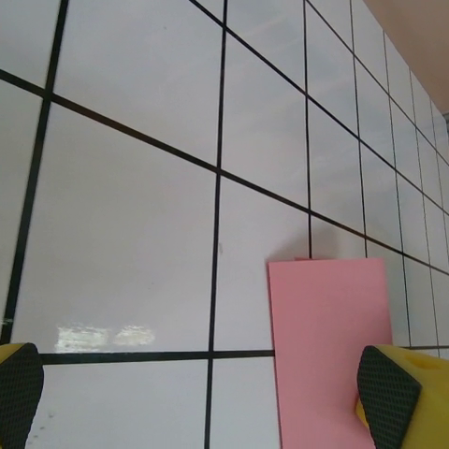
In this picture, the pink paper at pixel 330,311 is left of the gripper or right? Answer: Right for the pink paper at pixel 330,311.
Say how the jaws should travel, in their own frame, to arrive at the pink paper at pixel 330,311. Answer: Go 8.2 cm to the right, 7.6 cm down and 11.4 cm forward.
